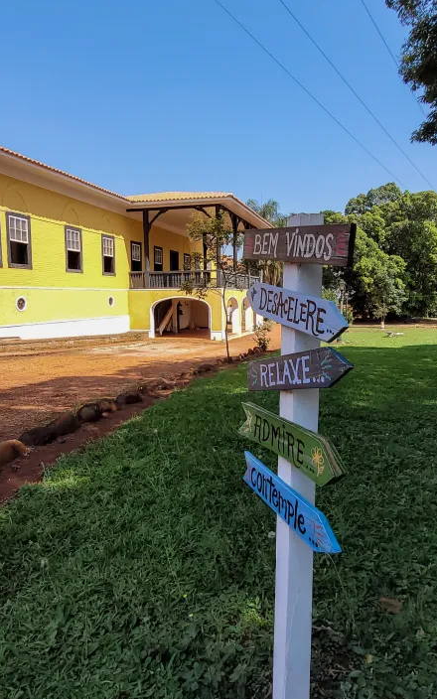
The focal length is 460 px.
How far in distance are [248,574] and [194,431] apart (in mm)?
2099

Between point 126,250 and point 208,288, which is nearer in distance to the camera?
point 208,288

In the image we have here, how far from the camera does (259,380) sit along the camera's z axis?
5.69ft

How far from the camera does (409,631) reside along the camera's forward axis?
79.5 inches

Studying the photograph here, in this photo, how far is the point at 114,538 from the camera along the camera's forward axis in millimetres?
2699

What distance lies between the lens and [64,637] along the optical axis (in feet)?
6.67

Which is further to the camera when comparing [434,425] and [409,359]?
[409,359]

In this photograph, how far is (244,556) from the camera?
2.55m

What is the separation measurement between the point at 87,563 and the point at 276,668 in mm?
1252

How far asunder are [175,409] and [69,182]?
1145 cm

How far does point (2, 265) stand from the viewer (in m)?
12.6

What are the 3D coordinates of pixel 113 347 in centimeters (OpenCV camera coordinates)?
(-326, -8, 1437)

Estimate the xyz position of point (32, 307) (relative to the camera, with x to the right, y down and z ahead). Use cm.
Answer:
(-556, -127, 1377)

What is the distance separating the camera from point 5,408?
6.13 meters

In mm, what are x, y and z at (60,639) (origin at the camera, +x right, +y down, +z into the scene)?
(-686, 1256, 2022)

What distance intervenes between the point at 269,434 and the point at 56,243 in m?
14.5

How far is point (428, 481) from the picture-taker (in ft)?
10.8

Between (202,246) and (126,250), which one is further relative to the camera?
(202,246)

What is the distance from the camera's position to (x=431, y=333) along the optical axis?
2355 centimetres

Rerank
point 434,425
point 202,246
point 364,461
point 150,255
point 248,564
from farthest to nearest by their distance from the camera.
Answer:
point 202,246
point 150,255
point 434,425
point 364,461
point 248,564

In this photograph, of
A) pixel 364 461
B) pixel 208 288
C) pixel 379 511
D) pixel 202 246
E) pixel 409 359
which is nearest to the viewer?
pixel 379 511

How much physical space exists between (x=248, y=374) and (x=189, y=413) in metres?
3.42

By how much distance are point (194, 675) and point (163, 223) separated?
66.6 feet
